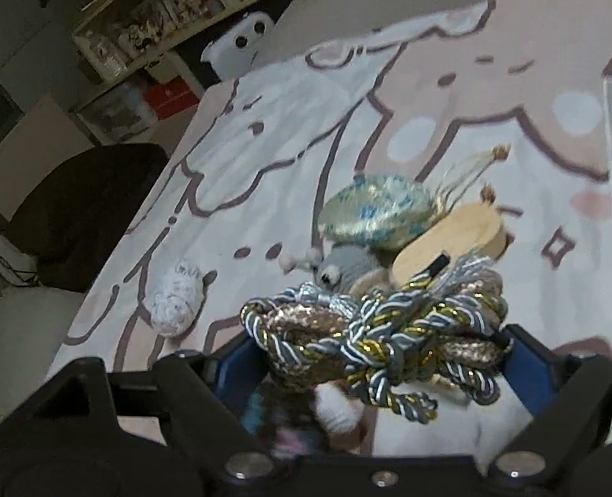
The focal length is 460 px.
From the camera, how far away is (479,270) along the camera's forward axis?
128 millimetres

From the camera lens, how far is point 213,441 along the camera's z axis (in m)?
0.065

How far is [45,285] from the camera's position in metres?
1.233

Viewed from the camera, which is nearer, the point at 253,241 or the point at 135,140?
the point at 253,241

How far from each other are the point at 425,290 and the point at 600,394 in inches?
2.55

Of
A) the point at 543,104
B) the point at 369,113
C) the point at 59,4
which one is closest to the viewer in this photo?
the point at 543,104

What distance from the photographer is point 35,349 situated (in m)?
0.931

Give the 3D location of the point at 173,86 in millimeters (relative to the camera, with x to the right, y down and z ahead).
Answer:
(-503, -580, 1588)

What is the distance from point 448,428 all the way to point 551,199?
18.7cm

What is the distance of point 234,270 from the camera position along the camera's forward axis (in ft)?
1.539

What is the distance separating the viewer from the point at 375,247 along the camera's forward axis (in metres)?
0.349

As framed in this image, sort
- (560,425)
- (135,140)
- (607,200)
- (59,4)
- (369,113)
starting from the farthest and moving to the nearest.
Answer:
(59,4) > (135,140) > (369,113) > (607,200) > (560,425)

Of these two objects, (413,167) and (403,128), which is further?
(403,128)

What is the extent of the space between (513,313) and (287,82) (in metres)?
0.523

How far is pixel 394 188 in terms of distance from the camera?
37.5 centimetres

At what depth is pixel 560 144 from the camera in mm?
338

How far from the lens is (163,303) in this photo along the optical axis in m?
0.426

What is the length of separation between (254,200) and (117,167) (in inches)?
35.04

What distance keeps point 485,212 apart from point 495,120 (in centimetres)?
12.6

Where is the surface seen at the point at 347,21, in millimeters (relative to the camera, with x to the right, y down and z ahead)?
(62, -399, 747)

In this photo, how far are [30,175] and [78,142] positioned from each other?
28.2 cm

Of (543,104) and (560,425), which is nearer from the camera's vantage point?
(560,425)

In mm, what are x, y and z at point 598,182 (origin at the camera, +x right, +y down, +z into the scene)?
(219, -48, 298)
